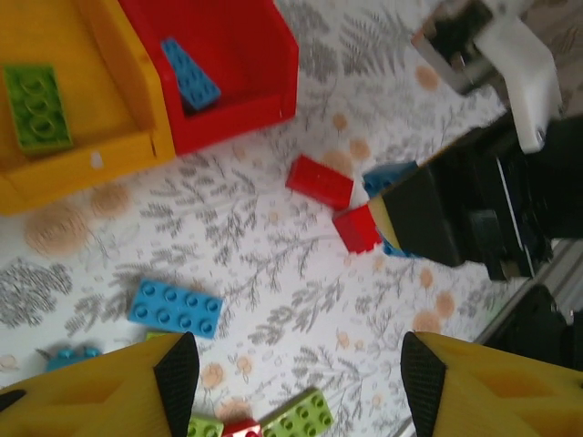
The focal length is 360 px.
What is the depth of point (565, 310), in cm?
49.5
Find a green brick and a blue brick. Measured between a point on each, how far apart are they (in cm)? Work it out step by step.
Green brick: pixel (39, 120), depth ≈ 25.0 cm
Blue brick: pixel (165, 307), depth ≈ 26.1 cm
Difference in the image plane ≈ 16.0 cm
Depth difference = 26.1 - 25.0 = 1.1 cm
Total distance = sqrt(difference in the image plane^2 + depth difference^2) = sqrt(16.0^2 + 1.1^2) = 16.0 cm
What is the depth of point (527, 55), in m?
0.146
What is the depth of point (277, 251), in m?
0.331
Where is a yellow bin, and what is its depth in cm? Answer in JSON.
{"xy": [107, 79], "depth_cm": 29.7}
